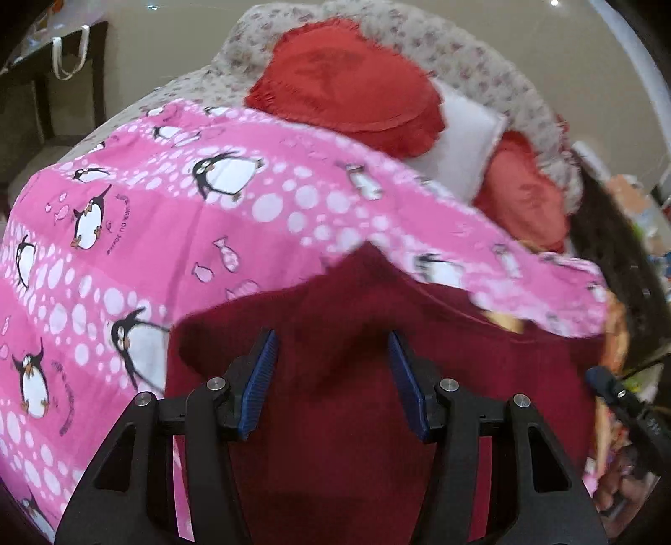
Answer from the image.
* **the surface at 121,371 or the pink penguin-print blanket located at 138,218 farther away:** The pink penguin-print blanket located at 138,218
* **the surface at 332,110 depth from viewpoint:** 40.6cm
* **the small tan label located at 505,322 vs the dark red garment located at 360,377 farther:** The small tan label
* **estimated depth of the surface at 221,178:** 16.5cm
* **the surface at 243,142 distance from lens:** 19.1cm
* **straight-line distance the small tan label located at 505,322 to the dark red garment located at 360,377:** 13.0cm
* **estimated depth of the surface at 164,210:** 14.6cm
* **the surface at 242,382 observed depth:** 7.7cm
